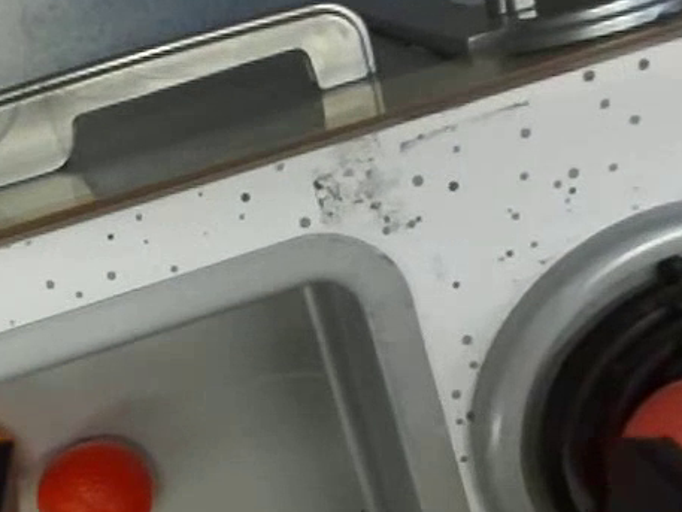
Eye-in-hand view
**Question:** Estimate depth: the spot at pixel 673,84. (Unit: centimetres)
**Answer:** 34 cm

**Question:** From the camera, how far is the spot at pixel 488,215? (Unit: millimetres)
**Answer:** 343 mm

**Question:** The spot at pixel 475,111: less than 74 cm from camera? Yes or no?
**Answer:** yes

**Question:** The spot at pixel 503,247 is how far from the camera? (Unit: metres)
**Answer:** 0.35 m

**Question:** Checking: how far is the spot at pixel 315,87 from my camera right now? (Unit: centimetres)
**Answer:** 44 cm

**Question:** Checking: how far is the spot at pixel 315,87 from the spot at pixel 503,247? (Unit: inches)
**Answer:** 5 in

